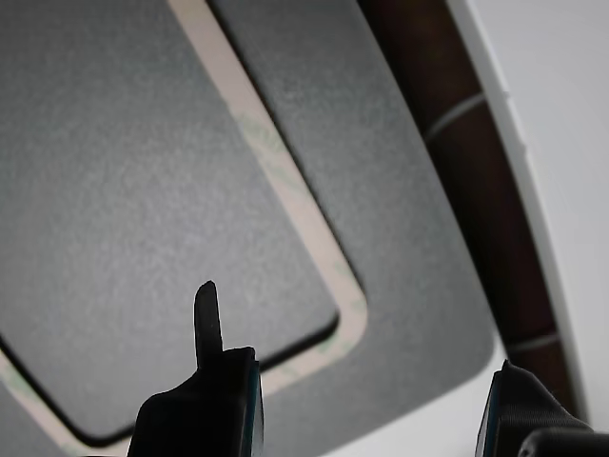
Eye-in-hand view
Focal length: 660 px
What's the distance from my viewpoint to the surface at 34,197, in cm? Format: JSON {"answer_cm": 23.0}
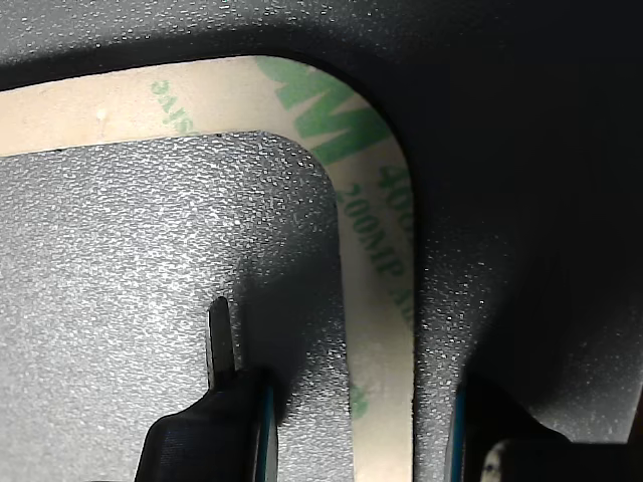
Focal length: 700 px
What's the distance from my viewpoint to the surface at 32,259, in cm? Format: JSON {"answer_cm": 11.3}
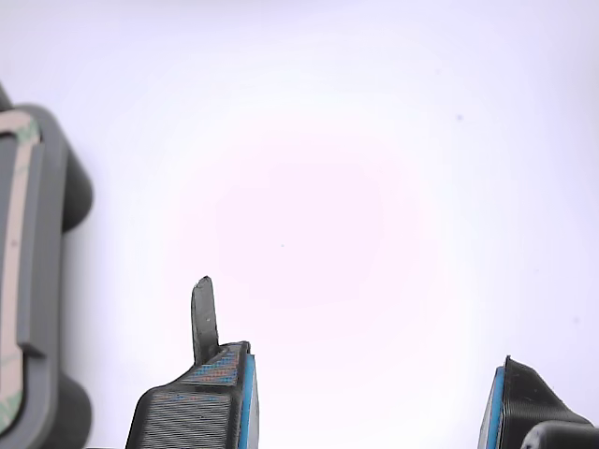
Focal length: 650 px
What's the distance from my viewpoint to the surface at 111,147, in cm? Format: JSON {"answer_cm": 32.8}
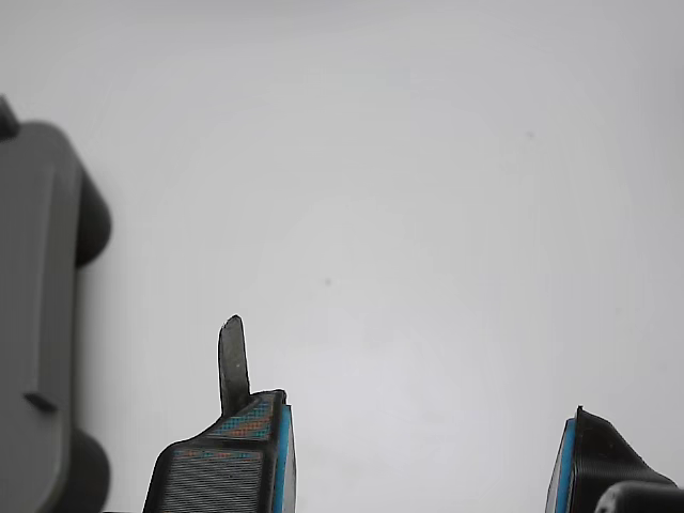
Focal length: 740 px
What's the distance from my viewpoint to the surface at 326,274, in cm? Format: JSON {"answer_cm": 30.2}
